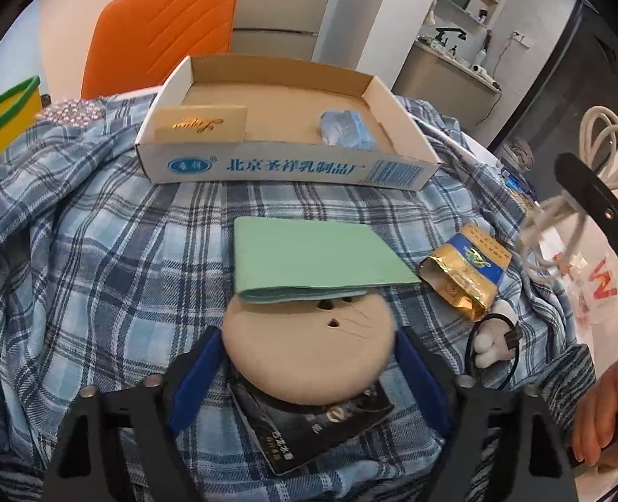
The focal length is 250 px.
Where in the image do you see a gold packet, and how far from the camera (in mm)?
[202, 124], 126 mm

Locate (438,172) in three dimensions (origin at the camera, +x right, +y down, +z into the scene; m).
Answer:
(0.152, -0.094, 0.261)

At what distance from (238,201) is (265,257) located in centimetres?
6.5

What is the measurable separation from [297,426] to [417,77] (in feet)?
4.861

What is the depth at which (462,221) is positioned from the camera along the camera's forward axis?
219 mm

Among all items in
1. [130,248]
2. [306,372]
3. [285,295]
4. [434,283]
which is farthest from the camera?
[434,283]

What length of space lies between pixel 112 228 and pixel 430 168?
0.833ft

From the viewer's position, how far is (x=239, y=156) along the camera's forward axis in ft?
0.515

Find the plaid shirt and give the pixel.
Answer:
(103, 250)

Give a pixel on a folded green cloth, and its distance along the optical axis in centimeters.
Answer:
[313,258], 13.1 centimeters

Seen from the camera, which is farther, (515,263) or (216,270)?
(515,263)

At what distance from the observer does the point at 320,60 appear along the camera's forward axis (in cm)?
122.3

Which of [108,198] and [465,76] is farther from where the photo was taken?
[465,76]

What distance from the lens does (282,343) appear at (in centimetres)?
10.1

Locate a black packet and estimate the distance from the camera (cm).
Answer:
(309, 426), 8.9 cm

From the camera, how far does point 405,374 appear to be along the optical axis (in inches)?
3.70

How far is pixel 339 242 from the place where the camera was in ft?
0.489

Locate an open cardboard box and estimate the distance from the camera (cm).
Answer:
(289, 170), 17.8 cm

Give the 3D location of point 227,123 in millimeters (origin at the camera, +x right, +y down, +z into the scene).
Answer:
(-48, -75, 130)

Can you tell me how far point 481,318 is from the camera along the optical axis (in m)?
0.136

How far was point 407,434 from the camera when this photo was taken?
101 mm

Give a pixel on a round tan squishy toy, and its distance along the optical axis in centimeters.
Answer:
(308, 350), 9.9 centimeters

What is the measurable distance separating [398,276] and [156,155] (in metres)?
0.170
